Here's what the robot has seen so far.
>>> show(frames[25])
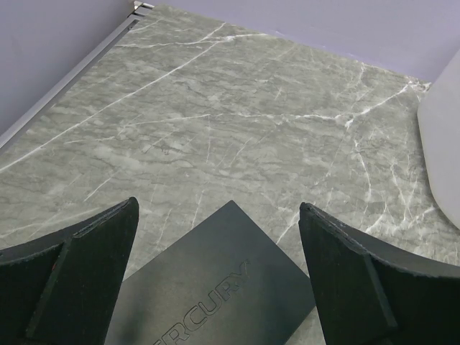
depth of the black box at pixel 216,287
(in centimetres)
19.3 centimeters

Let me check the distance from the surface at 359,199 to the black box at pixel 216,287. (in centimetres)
17.4 centimeters

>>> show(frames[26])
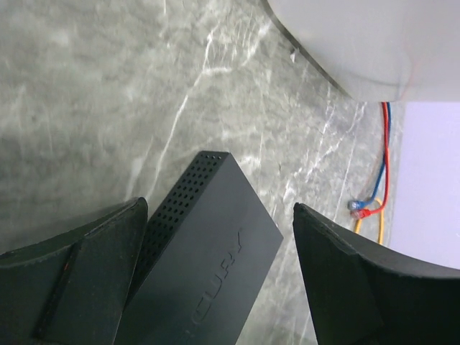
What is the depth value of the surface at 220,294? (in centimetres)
17.0 centimeters

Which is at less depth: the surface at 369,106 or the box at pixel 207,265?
The box at pixel 207,265

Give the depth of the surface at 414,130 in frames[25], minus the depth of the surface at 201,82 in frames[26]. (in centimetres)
17.9 centimeters

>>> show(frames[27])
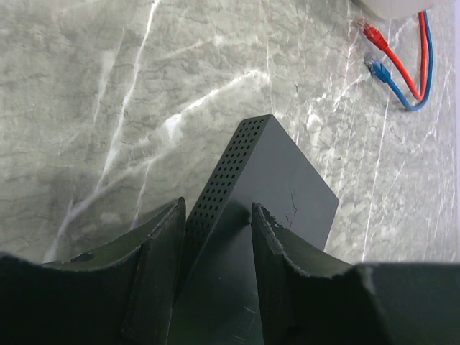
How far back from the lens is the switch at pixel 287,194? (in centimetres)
17.8 centimeters

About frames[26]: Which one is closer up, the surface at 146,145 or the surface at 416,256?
The surface at 146,145

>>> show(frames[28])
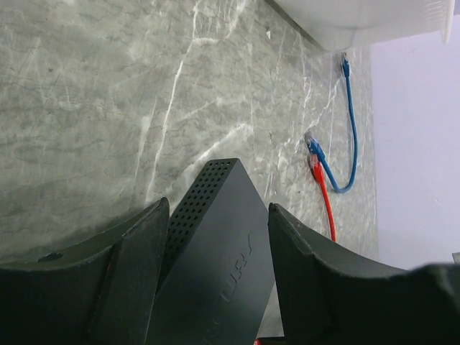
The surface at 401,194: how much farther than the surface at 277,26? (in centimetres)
43.7 centimeters

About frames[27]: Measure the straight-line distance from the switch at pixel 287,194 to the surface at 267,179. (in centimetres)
2.0 centimeters

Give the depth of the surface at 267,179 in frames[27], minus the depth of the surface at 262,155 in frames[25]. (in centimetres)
-13.1 centimeters

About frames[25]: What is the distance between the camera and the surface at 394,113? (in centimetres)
37.2 centimeters

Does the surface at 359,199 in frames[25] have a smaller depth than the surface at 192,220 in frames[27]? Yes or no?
No

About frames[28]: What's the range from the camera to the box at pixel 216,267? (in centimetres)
16.0 centimeters

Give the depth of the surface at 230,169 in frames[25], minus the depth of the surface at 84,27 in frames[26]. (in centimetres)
16.0 centimeters

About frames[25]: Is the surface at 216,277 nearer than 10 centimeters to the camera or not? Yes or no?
No

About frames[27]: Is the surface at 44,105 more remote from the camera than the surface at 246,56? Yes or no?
No

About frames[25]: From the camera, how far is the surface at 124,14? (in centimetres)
44.9 centimeters

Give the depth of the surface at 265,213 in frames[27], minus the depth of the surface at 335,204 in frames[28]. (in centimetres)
-31.2 centimeters

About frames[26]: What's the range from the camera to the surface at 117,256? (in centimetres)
11.4 centimeters

